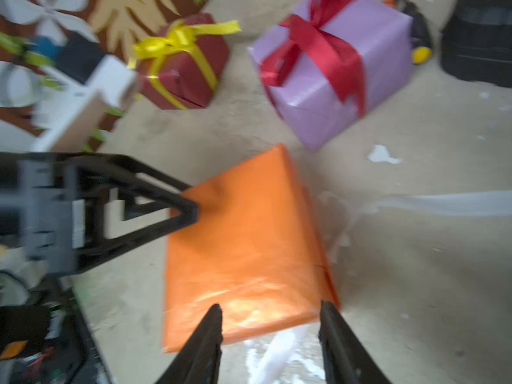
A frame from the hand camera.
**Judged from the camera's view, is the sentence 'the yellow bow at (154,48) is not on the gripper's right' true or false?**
true

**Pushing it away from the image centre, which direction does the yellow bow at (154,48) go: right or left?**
left

